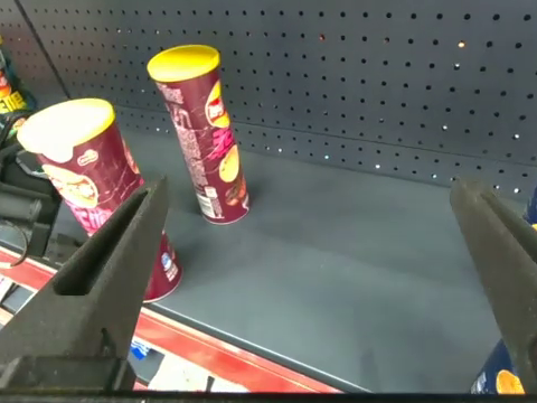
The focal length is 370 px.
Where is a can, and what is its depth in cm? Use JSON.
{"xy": [184, 68], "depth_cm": 33.5}
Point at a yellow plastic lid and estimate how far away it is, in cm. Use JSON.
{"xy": [62, 127], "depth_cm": 26.8}
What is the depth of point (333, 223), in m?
0.45
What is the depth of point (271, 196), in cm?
49.9
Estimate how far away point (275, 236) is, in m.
0.44
